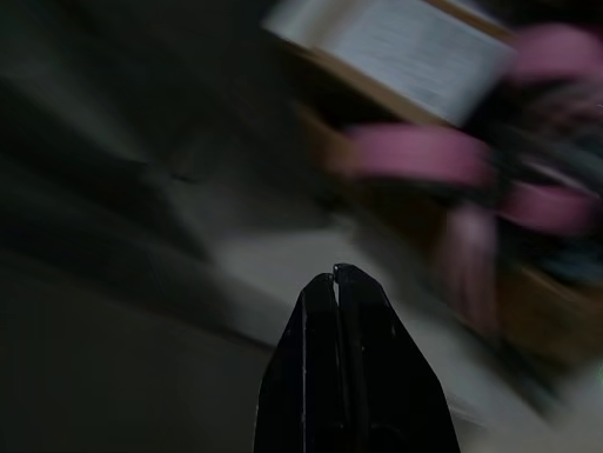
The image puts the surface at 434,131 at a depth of 0.421 meters.
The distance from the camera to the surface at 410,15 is 0.453 meters.
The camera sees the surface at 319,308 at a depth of 0.086 meters.
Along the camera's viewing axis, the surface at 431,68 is 0.442 meters out.
